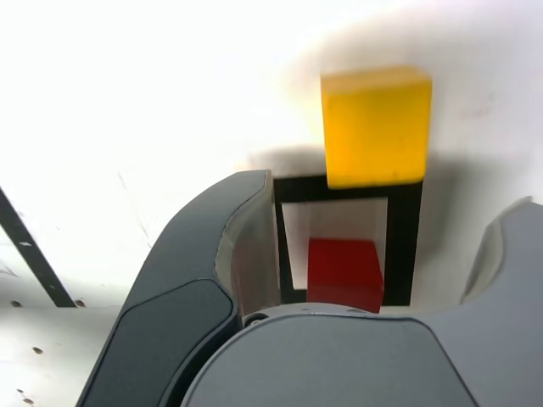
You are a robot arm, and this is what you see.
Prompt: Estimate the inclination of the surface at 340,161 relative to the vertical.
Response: 89 deg

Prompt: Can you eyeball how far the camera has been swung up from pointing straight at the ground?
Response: 32 deg

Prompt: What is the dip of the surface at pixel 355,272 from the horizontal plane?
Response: 90 deg

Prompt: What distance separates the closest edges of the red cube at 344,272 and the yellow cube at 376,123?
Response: 0.057 m

